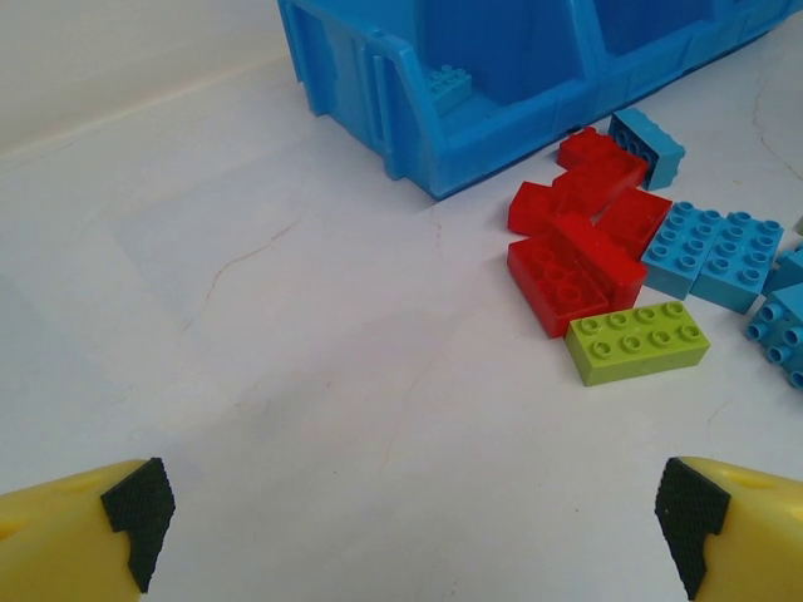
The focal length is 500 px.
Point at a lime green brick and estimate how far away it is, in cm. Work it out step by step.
Pixel: (643, 341)
Endpoints: (572, 355), (699, 329)
Size in pixels = sqrt((699 - 572)^2 + (355 - 329)^2) = 130 px
Physical size: about 6.6 cm
Distance = focal length * physical size / size in pixels = 500 * 6.6 / 130 = 25.4 cm
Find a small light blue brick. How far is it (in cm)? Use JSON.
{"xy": [681, 245], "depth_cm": 29.8}
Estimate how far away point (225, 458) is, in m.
0.255
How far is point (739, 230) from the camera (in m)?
0.298
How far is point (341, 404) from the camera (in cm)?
26.9
